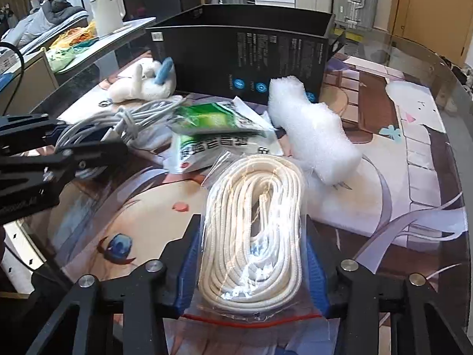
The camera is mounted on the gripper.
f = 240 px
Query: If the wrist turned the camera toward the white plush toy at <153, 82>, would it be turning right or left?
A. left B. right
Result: A
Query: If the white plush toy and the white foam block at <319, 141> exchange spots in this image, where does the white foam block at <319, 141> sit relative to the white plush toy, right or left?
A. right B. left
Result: B
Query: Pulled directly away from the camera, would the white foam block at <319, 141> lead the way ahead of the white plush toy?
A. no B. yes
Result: A
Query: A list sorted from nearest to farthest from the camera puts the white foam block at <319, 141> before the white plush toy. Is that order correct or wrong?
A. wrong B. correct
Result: B
